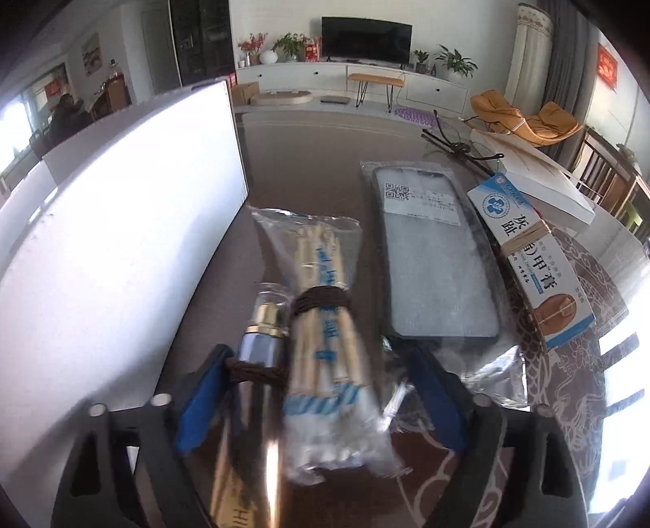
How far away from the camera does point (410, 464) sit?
3.50 inches

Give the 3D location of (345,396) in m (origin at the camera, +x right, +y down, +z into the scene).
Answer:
(0.008, 0.048, 0.082)

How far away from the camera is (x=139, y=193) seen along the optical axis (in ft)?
0.27

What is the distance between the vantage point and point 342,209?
20.4cm

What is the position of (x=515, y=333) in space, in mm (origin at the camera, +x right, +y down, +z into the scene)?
(132, 45, 131)

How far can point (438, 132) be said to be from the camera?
1.116 feet

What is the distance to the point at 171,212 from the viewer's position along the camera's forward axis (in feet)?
0.36

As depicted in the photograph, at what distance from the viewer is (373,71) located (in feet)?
6.51

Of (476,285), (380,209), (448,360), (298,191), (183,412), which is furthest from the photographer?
(298,191)

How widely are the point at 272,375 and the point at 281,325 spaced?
0.079ft

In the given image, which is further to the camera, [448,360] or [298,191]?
[298,191]

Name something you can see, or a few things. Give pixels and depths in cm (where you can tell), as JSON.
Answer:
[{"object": "tall white box", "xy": [101, 243]}, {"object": "blue-and-white ointment box", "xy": [530, 268], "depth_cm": 13.9}, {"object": "packaged phone case", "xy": [436, 264], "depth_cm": 15.3}, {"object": "gold collar", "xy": [265, 330], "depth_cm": 10.2}, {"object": "white flat box", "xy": [538, 182]}]

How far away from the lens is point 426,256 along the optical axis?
0.16 m

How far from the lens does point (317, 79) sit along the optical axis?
2.17 metres

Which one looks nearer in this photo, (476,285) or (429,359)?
(429,359)

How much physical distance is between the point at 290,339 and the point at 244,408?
1.38 inches

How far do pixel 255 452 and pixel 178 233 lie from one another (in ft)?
0.37
